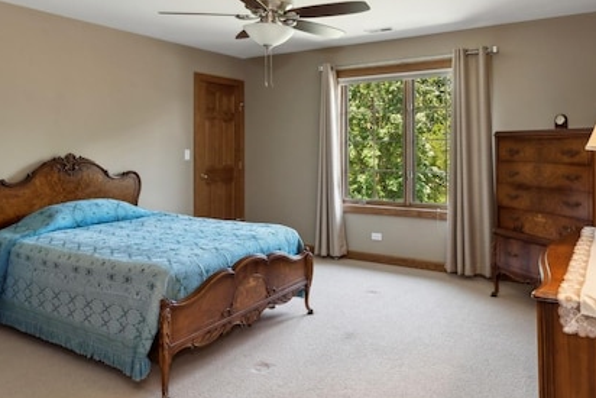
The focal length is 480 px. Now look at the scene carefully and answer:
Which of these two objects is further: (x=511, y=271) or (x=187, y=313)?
(x=511, y=271)

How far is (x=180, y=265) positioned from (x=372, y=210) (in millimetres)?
3030

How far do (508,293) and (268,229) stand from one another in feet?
7.41

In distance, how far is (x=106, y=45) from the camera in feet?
14.9

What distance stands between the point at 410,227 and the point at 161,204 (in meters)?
2.71

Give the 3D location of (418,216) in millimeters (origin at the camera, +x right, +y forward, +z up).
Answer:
(1304, 5106, -177)

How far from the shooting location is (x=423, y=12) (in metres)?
4.00

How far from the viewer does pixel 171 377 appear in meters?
2.89

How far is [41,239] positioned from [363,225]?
3.28 meters

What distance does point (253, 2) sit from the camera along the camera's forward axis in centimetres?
274

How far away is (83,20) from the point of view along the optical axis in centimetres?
433

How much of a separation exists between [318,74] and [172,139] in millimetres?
1849

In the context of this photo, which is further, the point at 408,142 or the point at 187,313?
the point at 408,142

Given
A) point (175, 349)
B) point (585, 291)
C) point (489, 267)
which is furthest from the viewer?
point (489, 267)

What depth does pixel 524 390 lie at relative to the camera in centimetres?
262

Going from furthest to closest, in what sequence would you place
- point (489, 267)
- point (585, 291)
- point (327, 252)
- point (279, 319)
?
point (327, 252) > point (489, 267) > point (279, 319) > point (585, 291)

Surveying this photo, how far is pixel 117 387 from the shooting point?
2.78 metres

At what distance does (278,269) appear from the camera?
3.51m

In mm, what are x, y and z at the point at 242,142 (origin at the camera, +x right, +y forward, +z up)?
(-720, 6208, 748)

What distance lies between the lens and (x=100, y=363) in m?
3.05

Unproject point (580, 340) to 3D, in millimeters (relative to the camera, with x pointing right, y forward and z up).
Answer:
(803, 1362, -399)

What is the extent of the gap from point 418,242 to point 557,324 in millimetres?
3777

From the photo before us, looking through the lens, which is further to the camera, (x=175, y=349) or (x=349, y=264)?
(x=349, y=264)
